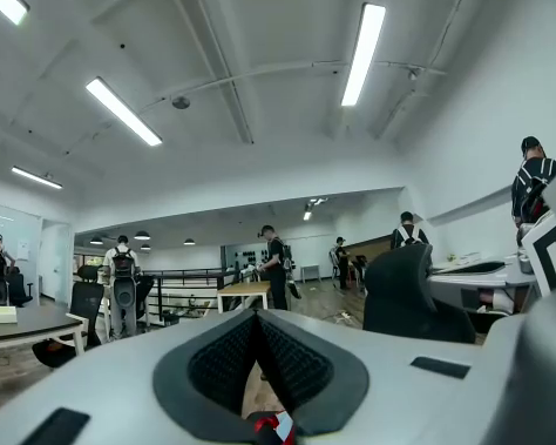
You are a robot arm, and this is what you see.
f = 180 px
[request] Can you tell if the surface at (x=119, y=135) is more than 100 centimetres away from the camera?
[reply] yes
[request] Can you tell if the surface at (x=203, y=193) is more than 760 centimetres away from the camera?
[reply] no
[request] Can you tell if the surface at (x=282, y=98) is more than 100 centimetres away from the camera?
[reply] yes
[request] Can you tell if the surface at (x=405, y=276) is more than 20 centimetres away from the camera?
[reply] yes
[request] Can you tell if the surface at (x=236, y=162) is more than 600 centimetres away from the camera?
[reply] no
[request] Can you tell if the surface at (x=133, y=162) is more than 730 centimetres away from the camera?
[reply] no
